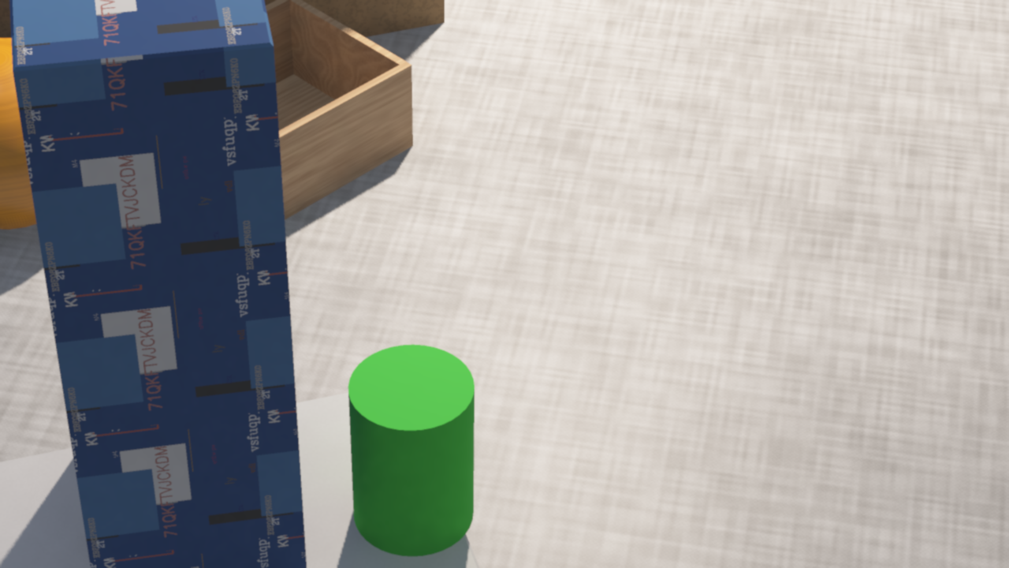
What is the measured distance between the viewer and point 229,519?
655 mm

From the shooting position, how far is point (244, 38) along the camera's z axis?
0.55 metres

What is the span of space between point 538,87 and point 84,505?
455mm

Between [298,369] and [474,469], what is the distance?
0.300 ft

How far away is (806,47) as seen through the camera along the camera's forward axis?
1.07 m

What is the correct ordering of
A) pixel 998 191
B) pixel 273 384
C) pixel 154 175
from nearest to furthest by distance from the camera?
pixel 154 175 < pixel 273 384 < pixel 998 191

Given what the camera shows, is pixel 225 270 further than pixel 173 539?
No

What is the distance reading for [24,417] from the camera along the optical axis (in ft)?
2.84

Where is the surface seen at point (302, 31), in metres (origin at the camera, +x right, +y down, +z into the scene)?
(-0.094, -0.118, 1.021)

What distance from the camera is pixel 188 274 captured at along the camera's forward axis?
23.33 inches

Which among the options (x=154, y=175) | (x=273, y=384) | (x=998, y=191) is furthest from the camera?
(x=998, y=191)

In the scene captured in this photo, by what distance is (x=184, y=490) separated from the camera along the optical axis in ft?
2.11

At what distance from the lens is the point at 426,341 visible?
0.90 m

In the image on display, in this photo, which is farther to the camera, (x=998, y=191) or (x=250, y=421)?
(x=998, y=191)

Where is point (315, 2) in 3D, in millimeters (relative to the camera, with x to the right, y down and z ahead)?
(-91, -135, 1051)

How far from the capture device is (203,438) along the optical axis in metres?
0.63

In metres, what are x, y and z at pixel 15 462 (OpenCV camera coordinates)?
(-0.159, 0.058, 0.711)

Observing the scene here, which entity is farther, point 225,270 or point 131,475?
point 131,475

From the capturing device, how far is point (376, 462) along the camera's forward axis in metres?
0.66

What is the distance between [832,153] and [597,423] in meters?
0.21

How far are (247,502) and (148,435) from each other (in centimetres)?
4.2

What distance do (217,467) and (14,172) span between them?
1.016ft
